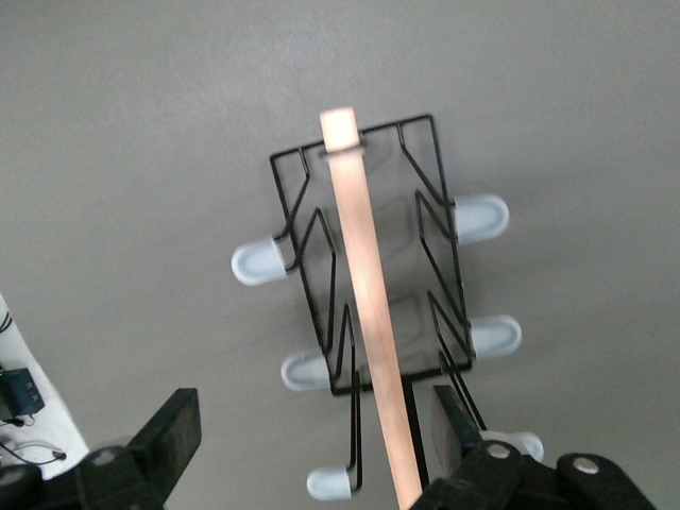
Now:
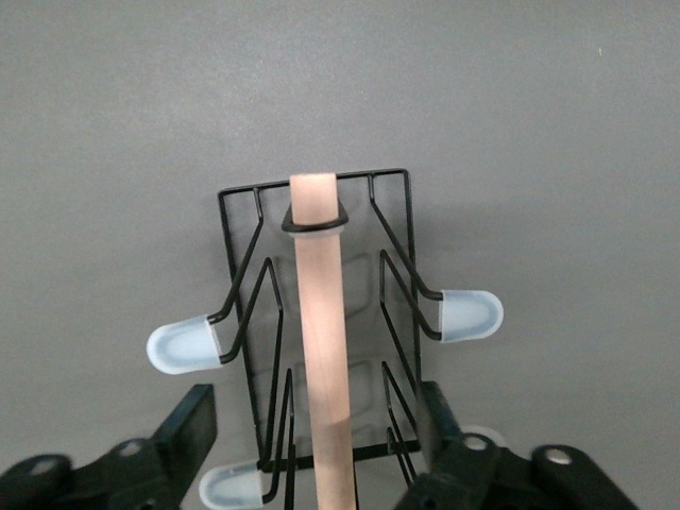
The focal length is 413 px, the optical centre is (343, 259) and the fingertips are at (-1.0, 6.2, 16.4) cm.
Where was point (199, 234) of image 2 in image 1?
[258, 195]
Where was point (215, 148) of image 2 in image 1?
[262, 118]
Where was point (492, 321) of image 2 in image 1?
[500, 222]
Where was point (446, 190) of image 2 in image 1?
[471, 130]
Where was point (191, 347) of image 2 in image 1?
[263, 262]
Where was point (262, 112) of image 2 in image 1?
[299, 80]
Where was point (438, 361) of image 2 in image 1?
[480, 289]
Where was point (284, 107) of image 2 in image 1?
[316, 74]
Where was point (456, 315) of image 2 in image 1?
[468, 218]
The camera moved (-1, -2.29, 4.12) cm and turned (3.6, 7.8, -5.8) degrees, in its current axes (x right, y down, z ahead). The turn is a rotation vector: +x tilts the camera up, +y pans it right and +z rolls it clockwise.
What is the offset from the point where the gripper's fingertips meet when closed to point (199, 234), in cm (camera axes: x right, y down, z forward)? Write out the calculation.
Same point in image 1: (258, 195)
Lens distortion: small
With the camera's turn undone = (258, 195) rotated by (-3.6, -7.8, 5.8) degrees = (204, 208)
Disparity in y = 208 - 234 = -26 px
Pixels from centre = 208 - 259 = -51 px
Depth = (focal length × move down - pixels from centre × move ahead) / disparity = (413 × (-2.29) - (-51) × 4.12) / (-26) = (-945.77 - (-210.12)) / (-26) = -735.65 / (-26) = 28.3 cm
Right of the camera = (x - centre x) × depth / focal length = (199 - 343) × 28.3 / 413 = -9.9 cm
Down from the camera = (y - centre y) × depth / focal length = (234 - 259) × 28.3 / 413 = -1.7 cm
Offset = (right, down, depth) - fingertips = (-9.9, -1.7, 28.3) - (-1.0, 6.2, 16.4) = (-8.9, -7.9, 11.9) cm
Would the fingertips close on that exact spot? no
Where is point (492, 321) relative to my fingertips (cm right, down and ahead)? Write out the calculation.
Same point in image 1: (500, 222)
Lens distortion: small
With the camera's turn undone = (500, 222) rotated by (-3.6, -7.8, 5.8) degrees = (440, 262)
Disparity in y = 262 - 321 = -59 px
Pixels from centre = 262 - 259 = 3 px
Depth = (focal length × move down - pixels from centre × move ahead) / disparity = (413 × (-2.29) - 3 × 4.12) / (-59) = (-945.77 - 12.36) / (-59) = -958.13 / (-59) = 16.2 cm
Right of the camera = (x - centre x) × depth / focal length = (492 - 343) × 16.2 / 413 = 5.8 cm
Down from the camera = (y - centre y) × depth / focal length = (321 - 259) × 16.2 / 413 = 2.4 cm
Offset = (right, down, depth) - fingertips = (5.8, 2.4, 16.2) - (-1.0, 6.2, 16.4) = (6.8, -3.8, -0.2) cm
Would the fingertips close on that exact spot? no
